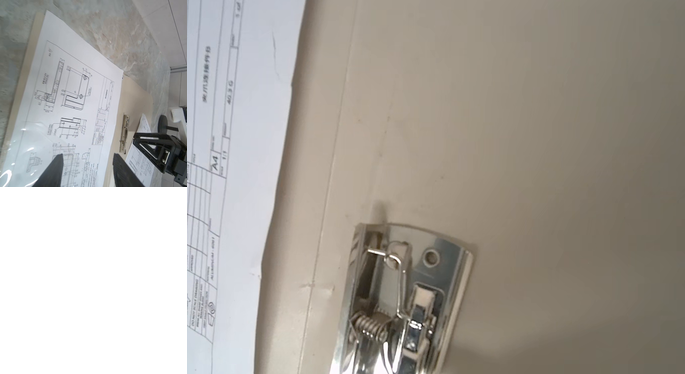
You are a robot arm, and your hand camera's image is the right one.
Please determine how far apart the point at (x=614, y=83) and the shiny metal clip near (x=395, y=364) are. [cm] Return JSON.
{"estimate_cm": 10.0}
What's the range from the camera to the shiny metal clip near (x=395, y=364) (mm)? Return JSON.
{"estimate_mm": 110}
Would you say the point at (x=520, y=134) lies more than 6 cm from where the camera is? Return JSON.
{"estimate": true}
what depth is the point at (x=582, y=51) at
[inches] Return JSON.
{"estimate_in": 4.1}
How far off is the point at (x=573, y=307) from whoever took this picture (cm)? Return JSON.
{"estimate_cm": 10.5}
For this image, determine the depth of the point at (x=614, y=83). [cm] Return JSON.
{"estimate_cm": 10.3}
